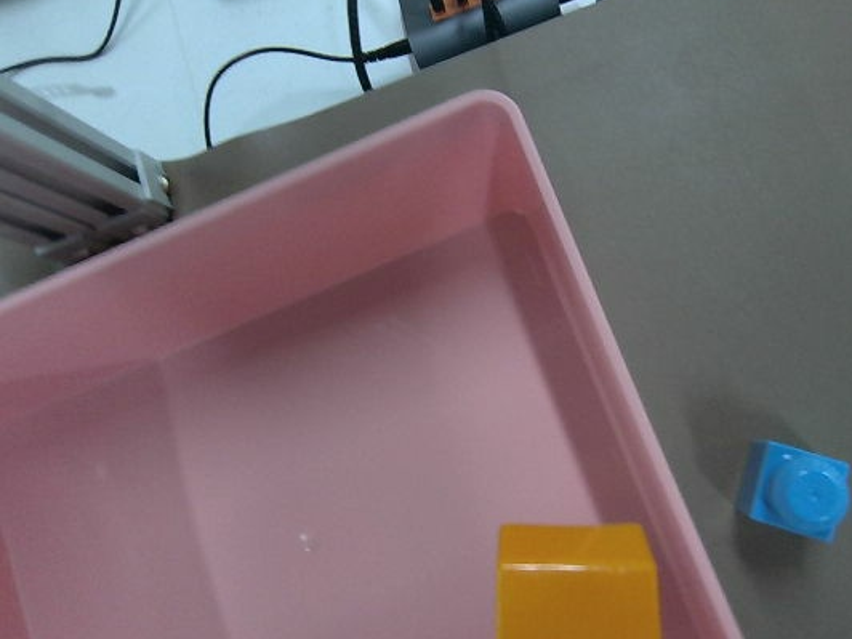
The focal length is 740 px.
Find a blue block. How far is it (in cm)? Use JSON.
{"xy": [795, 492], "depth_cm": 26.7}
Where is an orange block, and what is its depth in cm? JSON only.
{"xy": [578, 588], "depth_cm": 12.6}
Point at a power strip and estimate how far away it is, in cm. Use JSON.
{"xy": [439, 36], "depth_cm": 45.3}
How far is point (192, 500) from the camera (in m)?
0.355
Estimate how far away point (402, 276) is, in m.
0.356
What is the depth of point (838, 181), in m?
0.336
